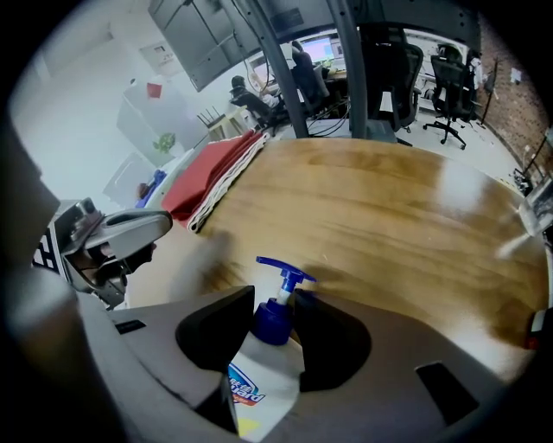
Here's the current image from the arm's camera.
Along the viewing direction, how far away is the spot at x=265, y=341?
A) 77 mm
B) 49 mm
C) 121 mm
A

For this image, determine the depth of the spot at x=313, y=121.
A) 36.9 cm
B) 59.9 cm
B

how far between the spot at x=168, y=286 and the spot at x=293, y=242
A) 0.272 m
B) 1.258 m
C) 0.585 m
A

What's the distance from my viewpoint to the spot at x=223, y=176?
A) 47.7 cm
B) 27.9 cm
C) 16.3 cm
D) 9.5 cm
B

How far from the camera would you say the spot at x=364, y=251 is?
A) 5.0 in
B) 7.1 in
A

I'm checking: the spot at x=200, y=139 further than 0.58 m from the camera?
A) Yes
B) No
A

